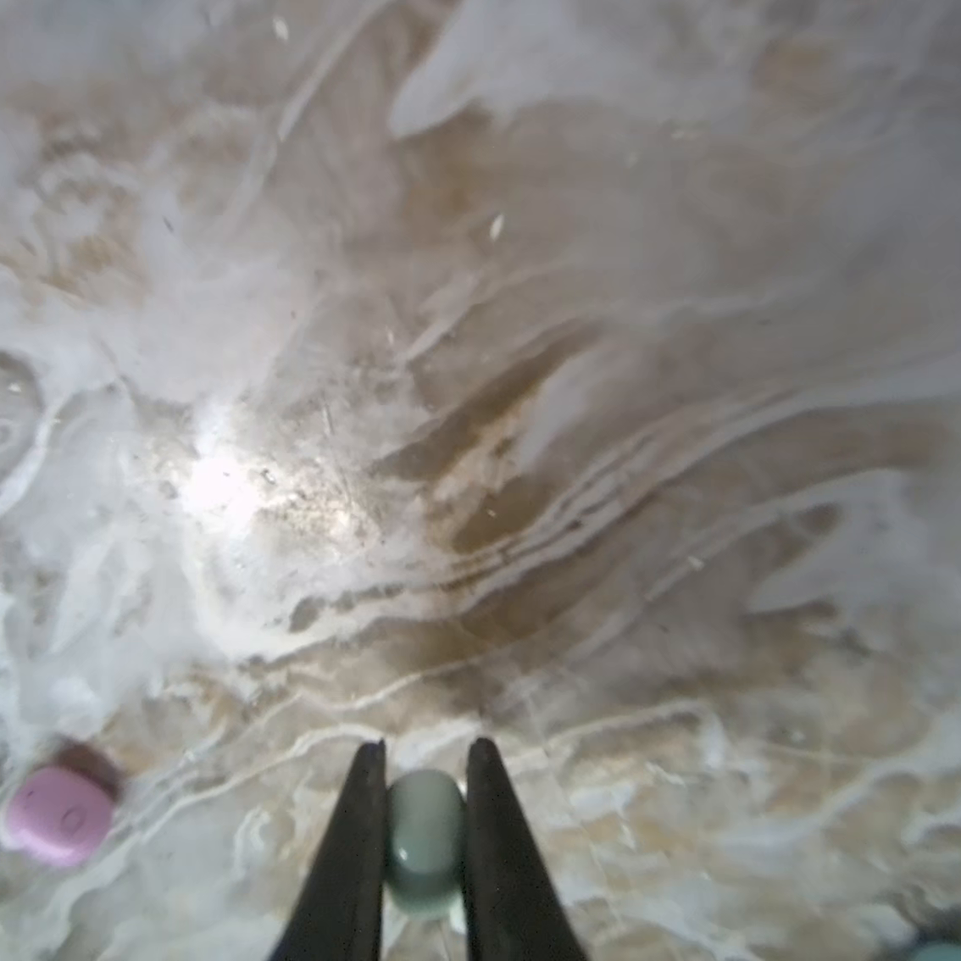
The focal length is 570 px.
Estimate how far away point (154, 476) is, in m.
0.107
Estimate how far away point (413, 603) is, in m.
0.108
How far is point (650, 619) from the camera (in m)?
0.102
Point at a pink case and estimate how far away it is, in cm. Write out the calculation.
Position in the image: (58, 814)
Endpoints: (13, 797), (104, 837)
Size in the image = √((104 − 13)² + (837 − 797)²) = 99 px
Physical size ≈ 2.1 cm
Distance = focal length × physical size / size in the image = 570 × 2.1 / 99 = 12.1 cm
